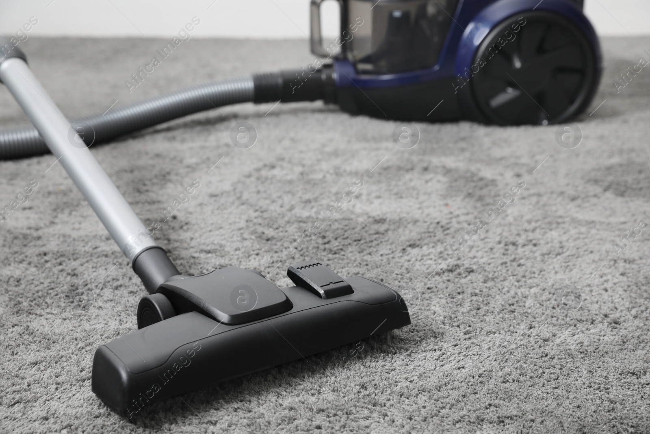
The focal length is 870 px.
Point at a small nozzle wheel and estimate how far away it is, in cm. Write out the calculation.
Location: (154, 310)
Endpoints: (138, 317), (170, 302)
Size in the image = sqrt((170 - 138)^2 + (317 - 302)^2) = 35 px
True size ≈ 3.0 cm
Distance = focal length * true size / size in the image = 870 * 3.0 / 35 = 74.6 cm
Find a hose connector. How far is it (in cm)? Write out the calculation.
Location: (295, 85)
Endpoints: (255, 88), (334, 83)
Size in the image = sqrt((334 - 255)^2 + (88 - 83)^2) = 79 px
True size ≈ 13.3 cm
Distance = focal length * true size / size in the image = 870 * 13.3 / 79 = 146.5 cm
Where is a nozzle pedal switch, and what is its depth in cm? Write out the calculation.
Location: (318, 279)
Endpoints: (289, 267), (353, 292)
Size in the image = sqrt((353 - 289)^2 + (292 - 267)^2) = 69 px
True size ≈ 6.0 cm
Distance = focal length * true size / size in the image = 870 * 6.0 / 69 = 75.7 cm
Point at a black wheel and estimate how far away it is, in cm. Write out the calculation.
Location: (534, 71)
Endpoints: (471, 85), (594, 56)
Size in the image = sqrt((594 - 471)^2 + (85 - 56)^2) = 126 px
True size ≈ 19.8 cm
Distance = focal length * true size / size in the image = 870 * 19.8 / 126 = 136.7 cm
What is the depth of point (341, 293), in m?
0.74
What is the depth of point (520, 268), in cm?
90.3
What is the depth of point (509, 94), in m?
1.37
